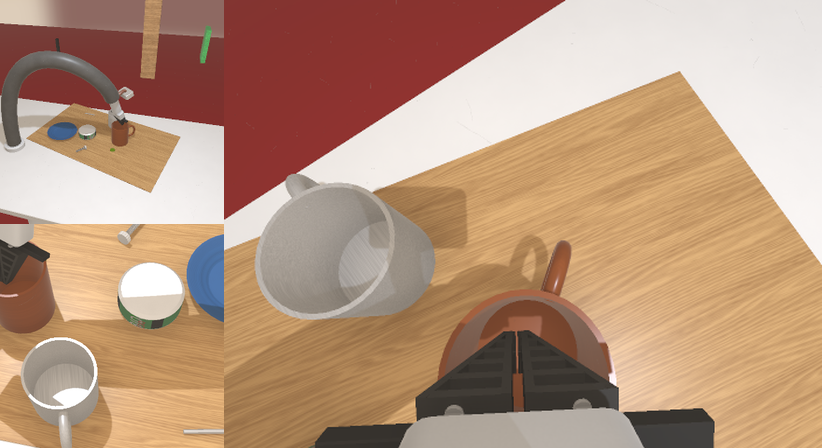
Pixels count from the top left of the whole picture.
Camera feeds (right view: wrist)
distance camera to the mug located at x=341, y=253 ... 23.8cm
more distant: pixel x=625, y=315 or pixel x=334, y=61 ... pixel x=334, y=61
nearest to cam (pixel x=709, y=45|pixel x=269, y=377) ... pixel x=269, y=377
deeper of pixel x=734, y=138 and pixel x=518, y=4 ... pixel x=518, y=4
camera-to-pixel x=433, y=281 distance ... 23.5cm
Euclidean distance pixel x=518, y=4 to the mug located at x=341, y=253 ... 141.1cm
